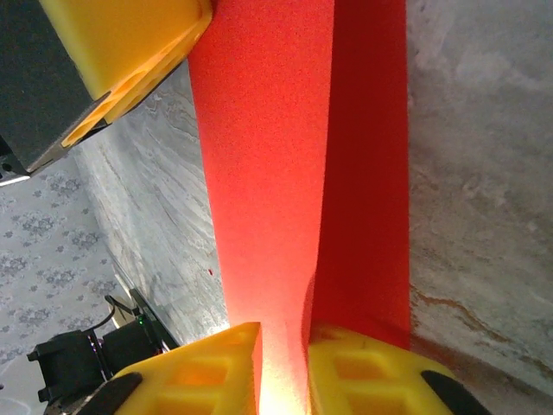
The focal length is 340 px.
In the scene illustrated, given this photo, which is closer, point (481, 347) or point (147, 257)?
point (481, 347)

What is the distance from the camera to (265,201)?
0.122 m

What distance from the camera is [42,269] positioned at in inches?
25.48

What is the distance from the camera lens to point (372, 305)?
9.0 centimetres

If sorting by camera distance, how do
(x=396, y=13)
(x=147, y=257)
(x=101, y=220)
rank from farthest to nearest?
(x=101, y=220) > (x=147, y=257) > (x=396, y=13)

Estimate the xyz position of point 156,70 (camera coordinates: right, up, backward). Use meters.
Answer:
(-0.040, 0.045, -0.110)

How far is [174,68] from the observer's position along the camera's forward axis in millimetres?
134

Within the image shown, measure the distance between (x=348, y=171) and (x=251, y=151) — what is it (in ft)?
0.148

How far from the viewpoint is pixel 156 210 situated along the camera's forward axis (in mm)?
261

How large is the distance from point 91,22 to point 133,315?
1.721 feet

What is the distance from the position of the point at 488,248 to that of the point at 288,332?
95 millimetres

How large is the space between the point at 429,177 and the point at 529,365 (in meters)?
0.042

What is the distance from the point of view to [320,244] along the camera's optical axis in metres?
0.099

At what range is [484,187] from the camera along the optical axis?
62mm

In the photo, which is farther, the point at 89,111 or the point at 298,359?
the point at 298,359

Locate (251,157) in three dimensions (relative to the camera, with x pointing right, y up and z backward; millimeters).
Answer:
(-10, 18, -121)

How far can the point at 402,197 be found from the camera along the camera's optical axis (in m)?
0.076

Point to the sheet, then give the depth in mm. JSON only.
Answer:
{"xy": [269, 156], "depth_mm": 111}
